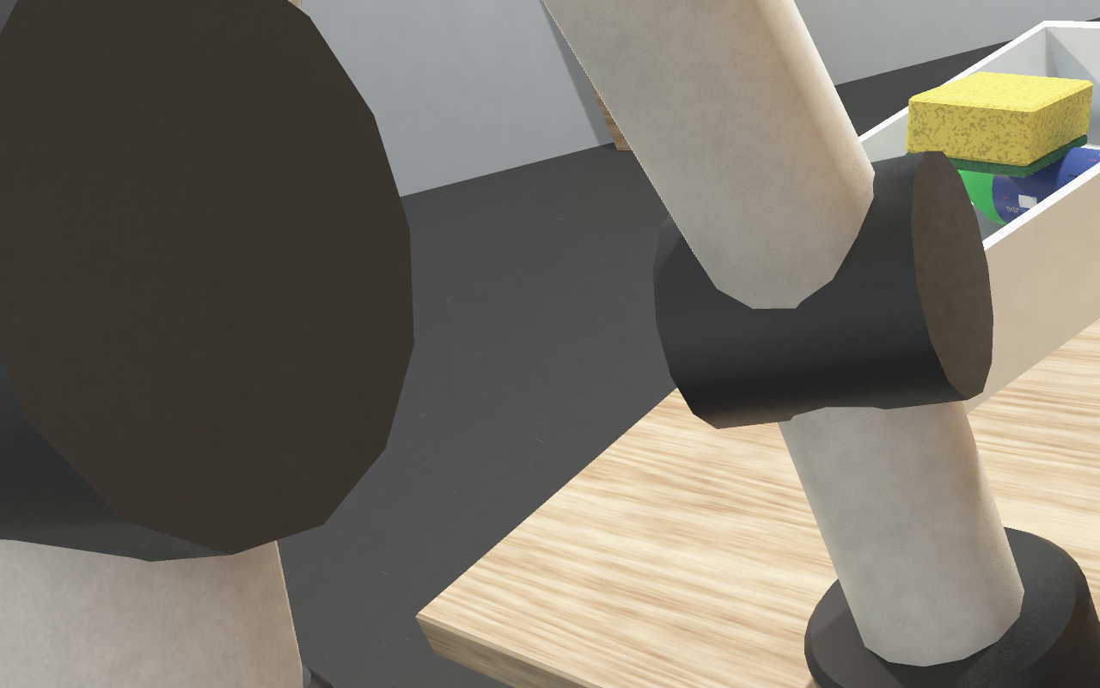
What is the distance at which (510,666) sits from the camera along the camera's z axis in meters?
0.75

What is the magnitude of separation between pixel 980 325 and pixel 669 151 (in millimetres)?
145

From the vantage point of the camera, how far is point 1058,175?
0.85 meters

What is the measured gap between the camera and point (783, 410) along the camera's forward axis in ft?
1.73

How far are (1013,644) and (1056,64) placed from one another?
0.56m

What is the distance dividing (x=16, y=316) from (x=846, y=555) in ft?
1.40

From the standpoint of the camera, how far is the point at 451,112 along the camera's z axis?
12.911 ft

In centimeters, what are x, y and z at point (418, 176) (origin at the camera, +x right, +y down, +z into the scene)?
(-35.8, -45.6, 408.2)

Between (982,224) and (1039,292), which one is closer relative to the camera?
(1039,292)

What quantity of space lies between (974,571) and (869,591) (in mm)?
39

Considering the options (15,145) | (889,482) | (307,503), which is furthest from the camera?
(889,482)

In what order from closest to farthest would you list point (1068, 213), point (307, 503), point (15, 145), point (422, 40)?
point (15, 145) < point (307, 503) < point (1068, 213) < point (422, 40)

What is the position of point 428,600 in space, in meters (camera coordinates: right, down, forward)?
(-0.183, 0.387, 2.252)

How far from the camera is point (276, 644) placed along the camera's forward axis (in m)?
0.23

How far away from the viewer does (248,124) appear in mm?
217

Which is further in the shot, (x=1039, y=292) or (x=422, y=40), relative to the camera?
(x=422, y=40)

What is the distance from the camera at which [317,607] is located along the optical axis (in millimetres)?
2365

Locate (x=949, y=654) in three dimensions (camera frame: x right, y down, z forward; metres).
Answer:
(0.151, 0.117, 0.564)

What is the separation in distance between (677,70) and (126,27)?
25.7 cm

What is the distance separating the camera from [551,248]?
10.942 ft

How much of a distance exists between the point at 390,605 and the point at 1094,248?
1650mm

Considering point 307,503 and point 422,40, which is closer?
point 307,503

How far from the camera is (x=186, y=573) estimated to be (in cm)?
21.5
